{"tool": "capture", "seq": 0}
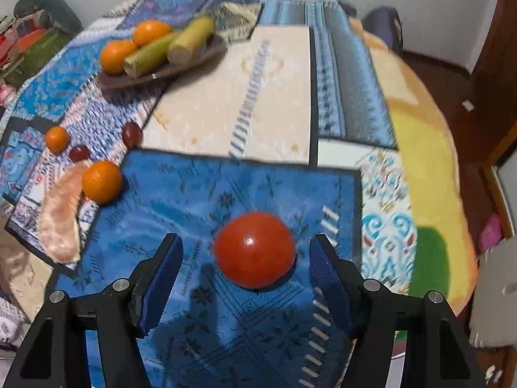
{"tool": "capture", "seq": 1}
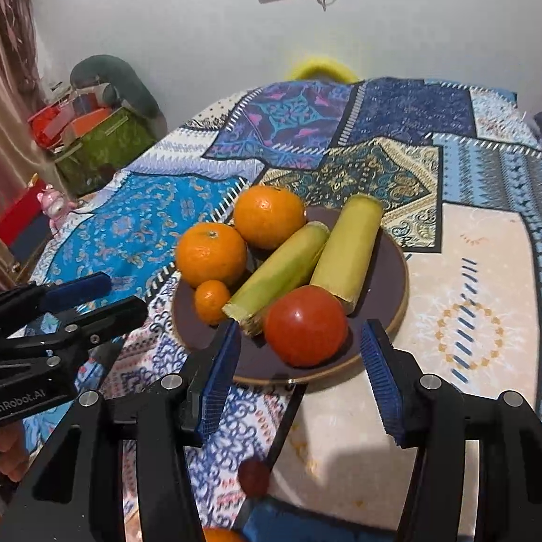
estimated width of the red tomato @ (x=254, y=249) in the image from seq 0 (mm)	47
